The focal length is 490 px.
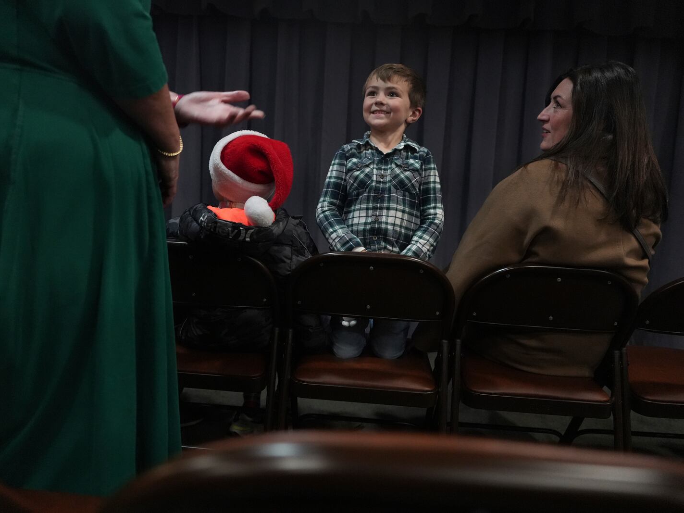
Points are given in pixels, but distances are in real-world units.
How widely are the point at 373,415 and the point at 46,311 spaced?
5.66 ft

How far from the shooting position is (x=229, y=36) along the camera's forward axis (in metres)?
3.34

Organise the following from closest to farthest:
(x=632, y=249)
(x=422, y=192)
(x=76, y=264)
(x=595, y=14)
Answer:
(x=76, y=264), (x=632, y=249), (x=422, y=192), (x=595, y=14)

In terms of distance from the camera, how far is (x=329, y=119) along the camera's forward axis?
3.41 m

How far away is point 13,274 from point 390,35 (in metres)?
3.12

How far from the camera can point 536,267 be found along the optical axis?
4.41 ft

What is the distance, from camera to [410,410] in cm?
229

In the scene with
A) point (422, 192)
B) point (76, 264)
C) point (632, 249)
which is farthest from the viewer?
point (422, 192)

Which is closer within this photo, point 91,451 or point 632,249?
point 91,451

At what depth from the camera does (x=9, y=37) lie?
680mm

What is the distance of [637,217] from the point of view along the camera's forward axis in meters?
1.51

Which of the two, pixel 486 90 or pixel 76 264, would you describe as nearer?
pixel 76 264

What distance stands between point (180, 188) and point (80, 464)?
2.96 m

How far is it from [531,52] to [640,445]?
253 cm

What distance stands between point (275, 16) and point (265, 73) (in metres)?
0.38

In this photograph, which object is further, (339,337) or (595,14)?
(595,14)

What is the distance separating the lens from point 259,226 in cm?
143

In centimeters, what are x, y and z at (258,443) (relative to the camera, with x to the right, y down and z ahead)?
(-4, 10, 25)

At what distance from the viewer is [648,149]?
1.62 metres

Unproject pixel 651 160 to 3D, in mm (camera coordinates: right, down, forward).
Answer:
(1004, -311, 1611)

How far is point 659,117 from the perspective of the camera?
343cm

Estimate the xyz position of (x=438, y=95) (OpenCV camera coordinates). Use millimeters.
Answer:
(665, -1113, 3398)

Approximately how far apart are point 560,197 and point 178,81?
2863 millimetres
